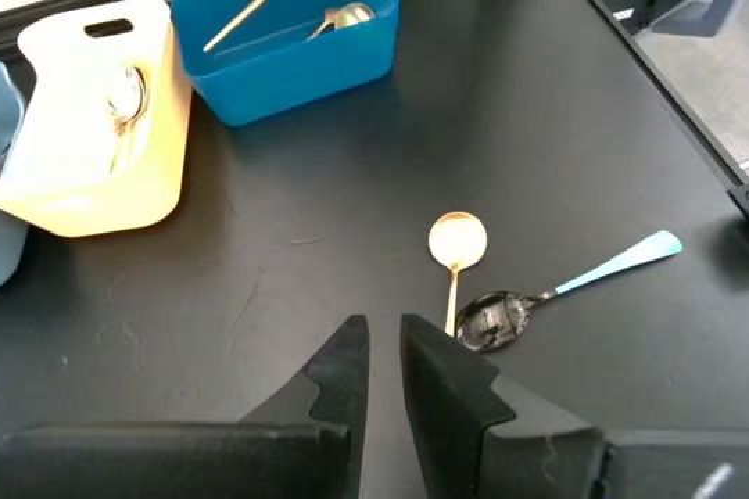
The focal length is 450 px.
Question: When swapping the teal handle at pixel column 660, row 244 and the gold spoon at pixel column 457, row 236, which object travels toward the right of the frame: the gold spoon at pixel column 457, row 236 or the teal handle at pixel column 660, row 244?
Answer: The gold spoon

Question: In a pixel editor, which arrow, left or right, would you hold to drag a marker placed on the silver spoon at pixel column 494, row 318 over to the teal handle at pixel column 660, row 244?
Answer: Right

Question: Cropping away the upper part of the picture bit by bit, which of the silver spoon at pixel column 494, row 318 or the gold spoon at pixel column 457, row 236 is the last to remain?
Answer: The silver spoon

